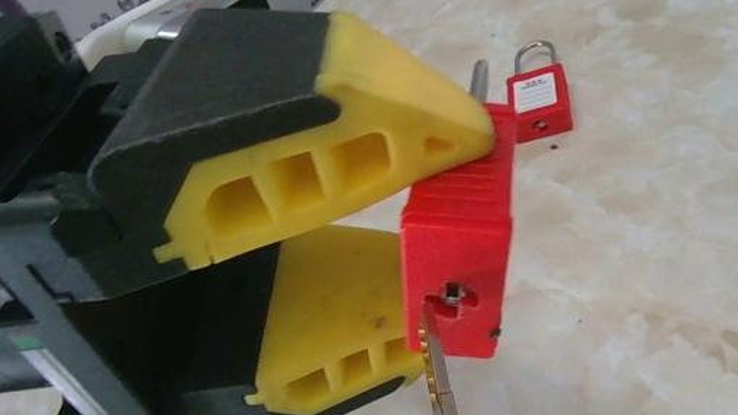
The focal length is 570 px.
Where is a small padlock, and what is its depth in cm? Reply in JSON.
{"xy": [537, 93], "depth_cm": 37.0}
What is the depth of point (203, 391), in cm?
12.4
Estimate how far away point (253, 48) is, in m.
0.105
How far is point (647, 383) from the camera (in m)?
0.265
